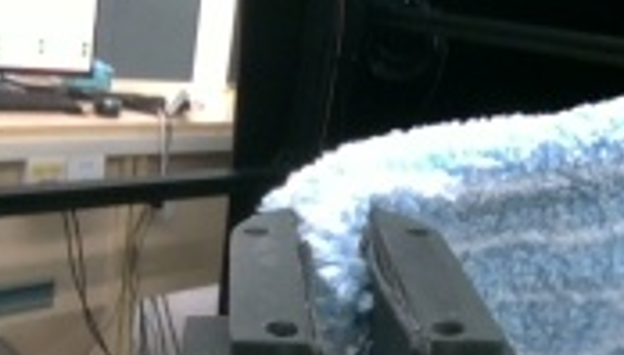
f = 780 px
Looking through the camera, pixel (69,259) is about 159.4 cm away.
Pixel (116,306) has a depth from the camera of 167.8 cm.
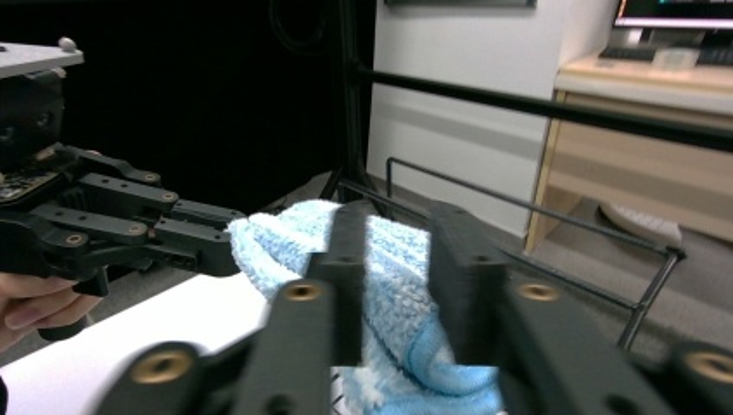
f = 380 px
Looking through the camera, pixel (334,63) is about 144.1 cm away.
Pixel (716,227) has a depth from the camera of 108.4 cm.
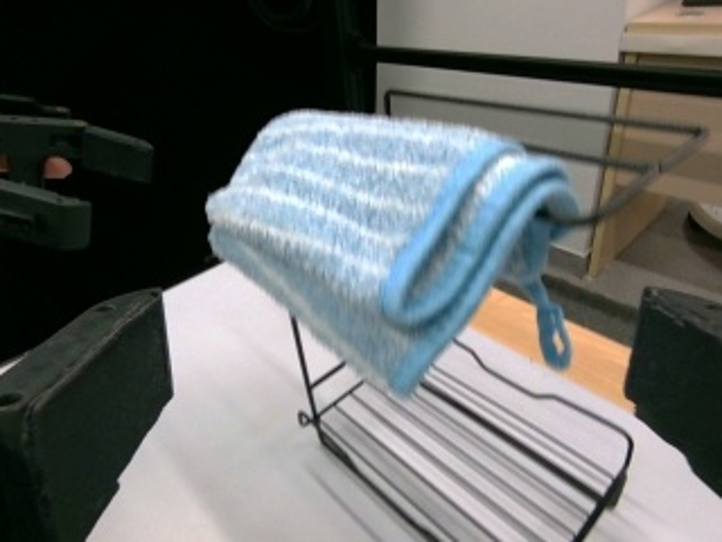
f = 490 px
Looking through the camera, pixel (68,357) is about 6.8 cm away.
Pixel (141,344) has a depth from the camera of 8.3 cm.
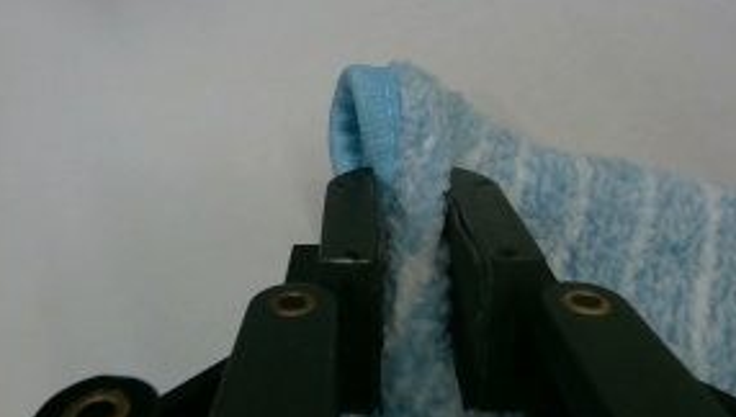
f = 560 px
Looking through the camera, pixel (588,42) is about 16.8 cm away.
Pixel (6,346) has a depth from the camera of 14.0 cm.
